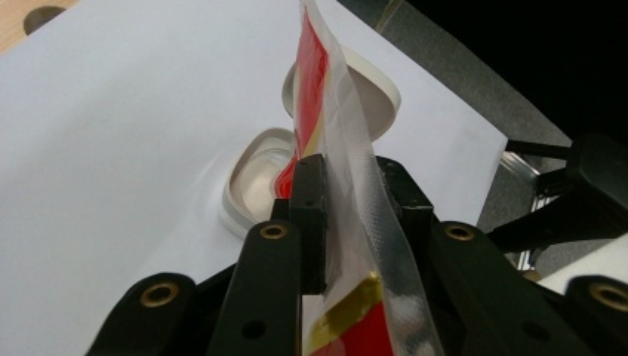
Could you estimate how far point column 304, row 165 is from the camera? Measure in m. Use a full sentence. From the lens, point column 304, row 165 is about 0.107m away.
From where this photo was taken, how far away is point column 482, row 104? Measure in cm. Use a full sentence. Relative to the camera, point column 482, row 104 sits at a depth of 144.4cm.
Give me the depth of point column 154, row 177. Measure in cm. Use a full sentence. Point column 154, row 177 appears at a camera distance of 30.1cm.
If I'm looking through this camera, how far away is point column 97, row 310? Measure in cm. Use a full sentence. In this image, the depth of point column 97, row 310 is roughly 25.9cm.
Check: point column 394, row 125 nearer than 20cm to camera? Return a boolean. False
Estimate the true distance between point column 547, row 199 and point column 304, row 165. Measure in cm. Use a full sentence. The actual distance between point column 547, row 199 and point column 304, row 165 is close to 176.8cm.
